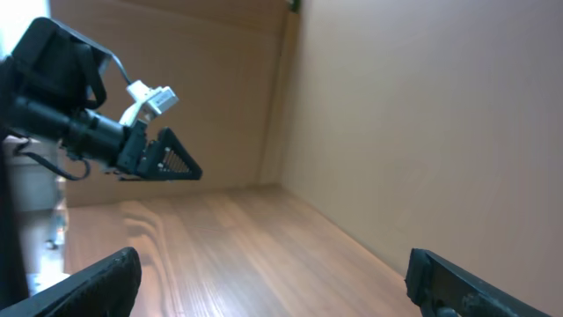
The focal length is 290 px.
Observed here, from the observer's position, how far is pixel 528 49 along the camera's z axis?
1.887 ft

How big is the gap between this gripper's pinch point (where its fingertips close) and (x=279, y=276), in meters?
0.700

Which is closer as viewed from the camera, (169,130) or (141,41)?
(169,130)

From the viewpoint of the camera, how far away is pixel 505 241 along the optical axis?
625 mm

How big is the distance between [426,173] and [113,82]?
0.942 m

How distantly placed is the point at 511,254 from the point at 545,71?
38.6cm

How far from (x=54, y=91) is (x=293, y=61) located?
3.204 ft

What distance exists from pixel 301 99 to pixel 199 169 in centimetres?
84.5

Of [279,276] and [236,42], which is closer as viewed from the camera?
[279,276]

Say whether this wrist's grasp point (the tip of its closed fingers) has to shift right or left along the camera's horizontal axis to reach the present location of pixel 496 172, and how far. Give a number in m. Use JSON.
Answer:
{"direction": "right", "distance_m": 0.486}

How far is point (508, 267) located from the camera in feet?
2.043

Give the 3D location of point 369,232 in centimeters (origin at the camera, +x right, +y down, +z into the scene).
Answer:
(29.2, 24.2, 92.3)

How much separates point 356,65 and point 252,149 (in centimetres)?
52.0

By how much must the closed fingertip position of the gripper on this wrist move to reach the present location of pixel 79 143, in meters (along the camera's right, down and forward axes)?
(-0.217, -0.050, 0.214)

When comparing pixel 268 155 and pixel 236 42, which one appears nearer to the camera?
pixel 236 42

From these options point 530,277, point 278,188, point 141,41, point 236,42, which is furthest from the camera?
point 278,188

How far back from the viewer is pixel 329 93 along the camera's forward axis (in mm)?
1029

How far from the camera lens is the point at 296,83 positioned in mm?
1173

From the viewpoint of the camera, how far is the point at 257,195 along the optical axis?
1145 mm

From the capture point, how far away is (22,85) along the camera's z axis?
278 millimetres

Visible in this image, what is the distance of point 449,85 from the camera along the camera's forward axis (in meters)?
0.700

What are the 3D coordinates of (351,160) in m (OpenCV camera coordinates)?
(0.246, 0.011, 0.968)

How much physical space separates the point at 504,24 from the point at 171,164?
0.725m

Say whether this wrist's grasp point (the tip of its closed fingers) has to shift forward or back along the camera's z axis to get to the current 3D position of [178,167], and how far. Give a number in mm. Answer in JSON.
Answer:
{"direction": "forward", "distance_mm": 265}

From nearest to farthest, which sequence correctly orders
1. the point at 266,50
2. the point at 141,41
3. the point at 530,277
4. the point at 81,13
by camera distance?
the point at 530,277 < the point at 81,13 < the point at 141,41 < the point at 266,50

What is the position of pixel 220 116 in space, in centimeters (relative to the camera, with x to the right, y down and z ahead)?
(-21.8, -15.2, 106.6)

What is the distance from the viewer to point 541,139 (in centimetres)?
56.7
